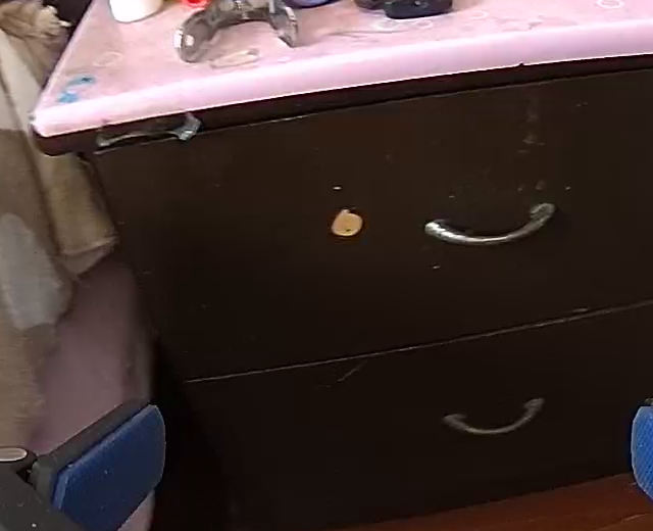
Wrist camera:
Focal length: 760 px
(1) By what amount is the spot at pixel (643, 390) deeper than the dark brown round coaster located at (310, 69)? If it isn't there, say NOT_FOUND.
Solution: NOT_FOUND
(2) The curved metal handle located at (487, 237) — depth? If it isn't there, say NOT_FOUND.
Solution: approximately 44.4 cm
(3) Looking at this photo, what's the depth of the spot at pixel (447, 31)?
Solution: approximately 37.5 cm
